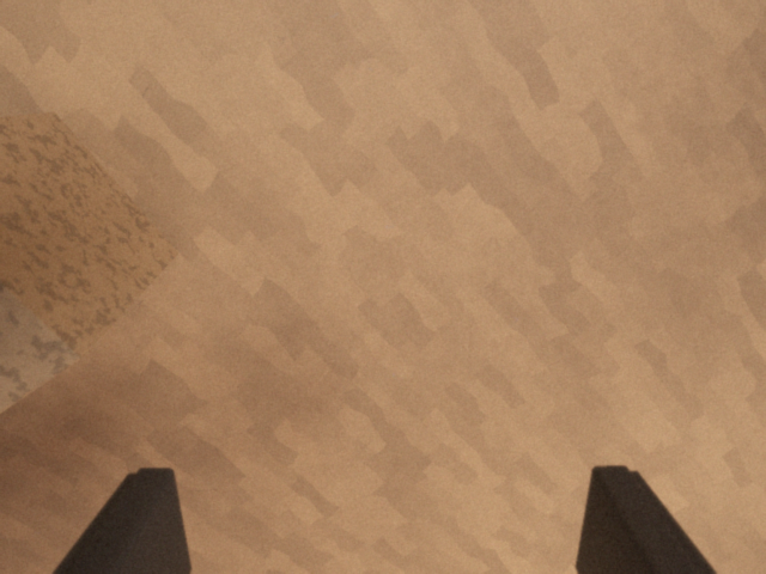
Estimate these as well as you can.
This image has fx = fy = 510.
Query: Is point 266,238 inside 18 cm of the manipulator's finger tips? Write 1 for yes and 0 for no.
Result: 1
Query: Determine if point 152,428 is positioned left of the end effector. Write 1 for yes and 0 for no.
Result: 1
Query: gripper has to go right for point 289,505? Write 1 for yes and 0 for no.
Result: 0
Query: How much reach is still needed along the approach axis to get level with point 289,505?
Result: about 11.5 cm
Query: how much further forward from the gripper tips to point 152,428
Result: about 11.0 cm
